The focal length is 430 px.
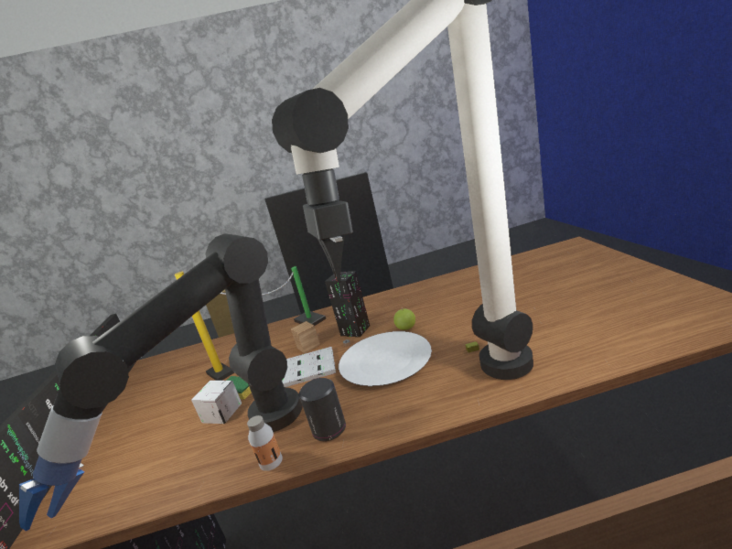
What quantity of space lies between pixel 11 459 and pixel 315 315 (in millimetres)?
827

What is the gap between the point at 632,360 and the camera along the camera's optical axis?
35.04 inches

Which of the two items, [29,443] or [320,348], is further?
[320,348]

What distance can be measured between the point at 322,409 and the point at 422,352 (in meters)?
0.34

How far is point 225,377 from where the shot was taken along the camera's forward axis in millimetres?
1208

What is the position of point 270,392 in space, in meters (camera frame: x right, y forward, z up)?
(-0.210, 0.937, -0.261)

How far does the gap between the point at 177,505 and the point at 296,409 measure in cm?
28.8

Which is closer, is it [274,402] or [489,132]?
[489,132]

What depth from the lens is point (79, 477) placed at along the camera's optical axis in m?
0.76

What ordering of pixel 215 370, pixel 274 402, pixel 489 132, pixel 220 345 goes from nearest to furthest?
pixel 489 132 → pixel 274 402 → pixel 215 370 → pixel 220 345

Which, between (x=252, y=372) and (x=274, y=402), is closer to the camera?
(x=252, y=372)

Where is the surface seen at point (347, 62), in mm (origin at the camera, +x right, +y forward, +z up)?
(-28, 642, 319)

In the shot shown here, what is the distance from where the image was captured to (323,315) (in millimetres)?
1420

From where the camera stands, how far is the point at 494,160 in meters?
0.79

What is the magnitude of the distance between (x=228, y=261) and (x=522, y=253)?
1.11 metres

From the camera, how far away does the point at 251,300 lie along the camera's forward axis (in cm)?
87.8

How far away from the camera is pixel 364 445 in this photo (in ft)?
2.76

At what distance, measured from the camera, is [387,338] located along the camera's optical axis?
46.81 inches

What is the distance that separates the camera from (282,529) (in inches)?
69.52

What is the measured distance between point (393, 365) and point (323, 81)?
0.69m

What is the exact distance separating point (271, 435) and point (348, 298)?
0.47 m

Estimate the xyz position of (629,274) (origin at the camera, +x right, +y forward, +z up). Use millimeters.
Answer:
(760, 1230, -1)

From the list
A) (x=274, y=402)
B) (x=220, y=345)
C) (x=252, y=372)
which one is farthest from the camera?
(x=220, y=345)
